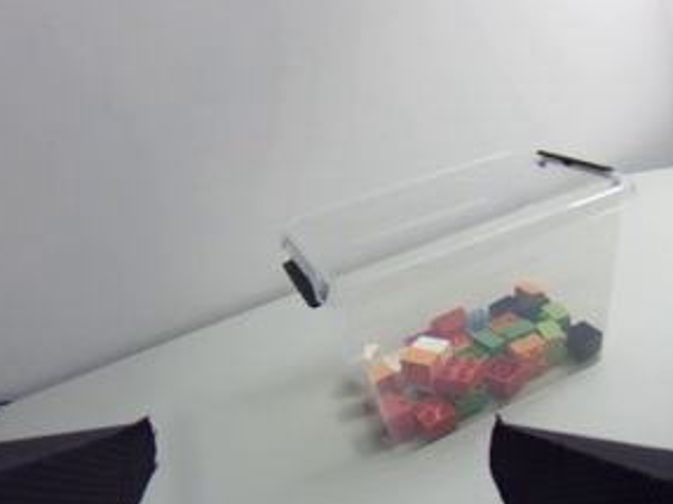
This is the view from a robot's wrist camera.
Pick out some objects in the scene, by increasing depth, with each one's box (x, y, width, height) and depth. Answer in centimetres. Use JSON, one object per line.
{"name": "clear plastic storage box", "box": [284, 152, 349, 291], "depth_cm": 37.9}
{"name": "colorful toy block", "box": [431, 356, 52, 40], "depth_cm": 41.7}
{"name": "colorful toy block", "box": [378, 391, 39, 52], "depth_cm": 41.8}
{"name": "colorful toy block", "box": [509, 333, 37, 42], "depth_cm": 42.9}
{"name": "colorful toy block", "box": [413, 396, 44, 45], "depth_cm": 43.0}
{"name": "colorful toy block", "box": [483, 354, 47, 45], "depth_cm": 43.4}
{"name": "colorful toy block", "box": [446, 384, 44, 36], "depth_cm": 43.6}
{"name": "colorful toy block", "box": [567, 321, 36, 42], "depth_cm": 45.0}

